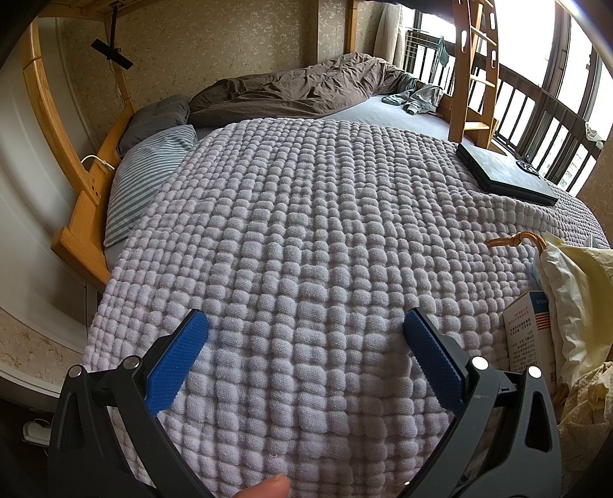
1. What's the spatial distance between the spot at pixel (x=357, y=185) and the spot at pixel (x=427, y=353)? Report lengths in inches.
5.0 inches.
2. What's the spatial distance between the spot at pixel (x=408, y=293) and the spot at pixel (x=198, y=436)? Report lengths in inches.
5.1 inches.
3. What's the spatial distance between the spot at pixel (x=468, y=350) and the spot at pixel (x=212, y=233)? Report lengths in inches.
6.6 inches.
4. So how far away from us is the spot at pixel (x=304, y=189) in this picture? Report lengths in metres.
0.164 metres.
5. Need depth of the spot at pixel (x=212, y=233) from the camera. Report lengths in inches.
5.6 inches.
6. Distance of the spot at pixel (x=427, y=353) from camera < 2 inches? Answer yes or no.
No.
